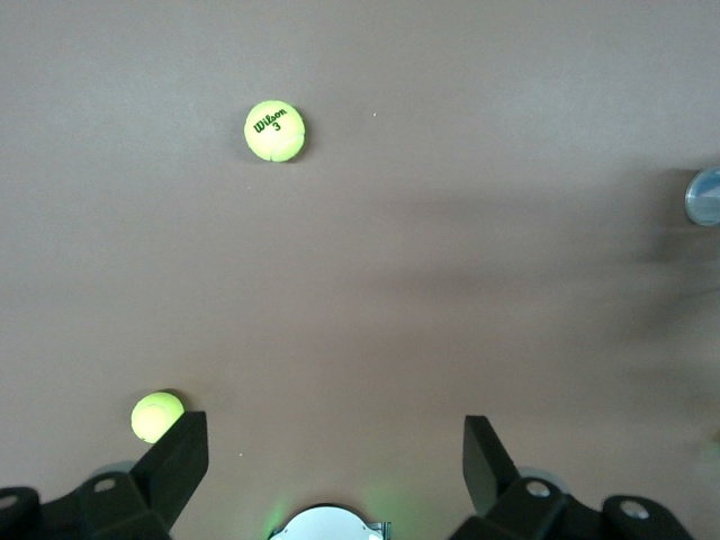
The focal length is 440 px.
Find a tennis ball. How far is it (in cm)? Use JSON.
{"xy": [273, 124], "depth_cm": 48.2}
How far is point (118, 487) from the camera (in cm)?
10.8
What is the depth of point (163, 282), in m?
0.584
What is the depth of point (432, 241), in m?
0.592
